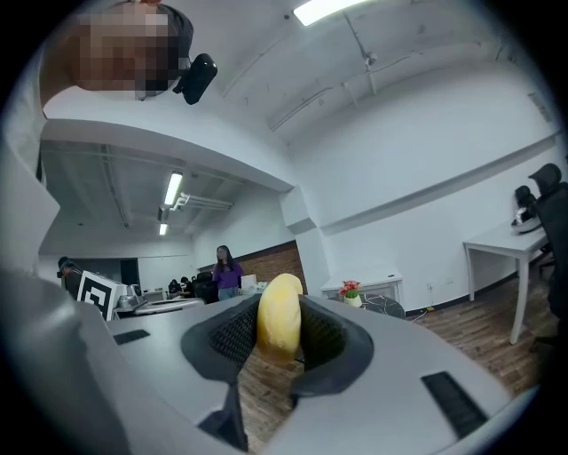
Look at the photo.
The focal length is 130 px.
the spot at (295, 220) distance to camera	187 cm
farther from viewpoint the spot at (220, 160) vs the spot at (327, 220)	the spot at (327, 220)
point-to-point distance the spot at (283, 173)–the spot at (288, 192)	30 cm
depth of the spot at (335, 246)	183 cm
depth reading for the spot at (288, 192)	196 cm
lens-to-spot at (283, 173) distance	176 cm
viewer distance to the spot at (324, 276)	172 cm
